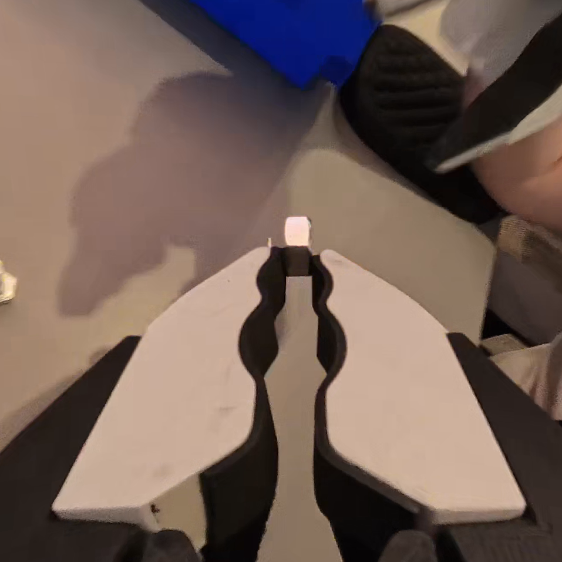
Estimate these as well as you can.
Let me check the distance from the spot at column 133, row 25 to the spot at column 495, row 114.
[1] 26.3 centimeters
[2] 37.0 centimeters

1

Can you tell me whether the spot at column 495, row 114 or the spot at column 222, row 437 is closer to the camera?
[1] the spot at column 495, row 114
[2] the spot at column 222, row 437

2

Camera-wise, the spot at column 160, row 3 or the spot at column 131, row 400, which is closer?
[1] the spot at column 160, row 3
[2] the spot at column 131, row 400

2

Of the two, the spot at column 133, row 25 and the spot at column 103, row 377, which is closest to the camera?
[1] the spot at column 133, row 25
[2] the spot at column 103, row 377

2

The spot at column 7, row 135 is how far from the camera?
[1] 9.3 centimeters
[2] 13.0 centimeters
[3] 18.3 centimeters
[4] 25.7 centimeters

4

